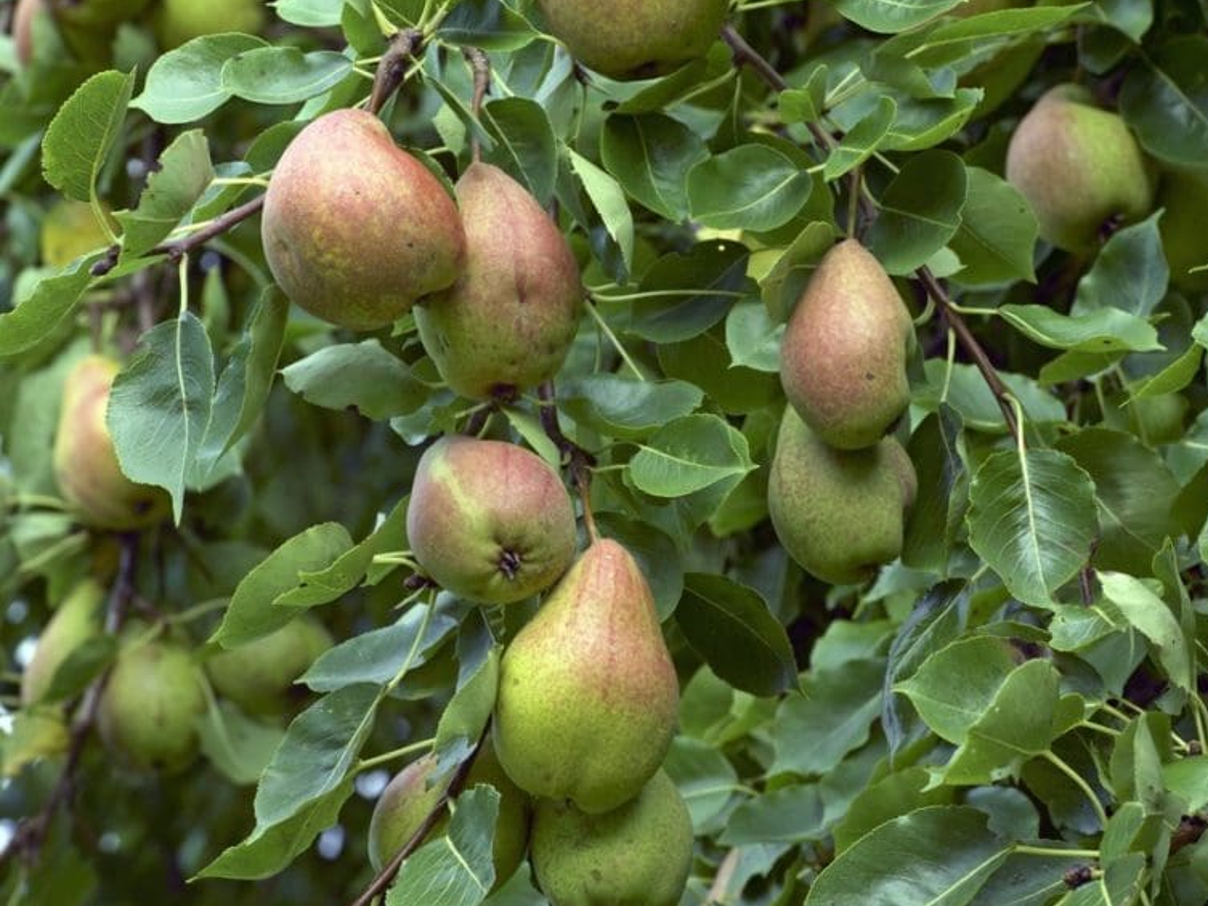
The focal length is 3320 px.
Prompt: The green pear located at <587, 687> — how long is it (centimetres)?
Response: 9.2

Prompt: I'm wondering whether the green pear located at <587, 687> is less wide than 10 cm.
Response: Yep

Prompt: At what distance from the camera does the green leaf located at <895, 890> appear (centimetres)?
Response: 118.6

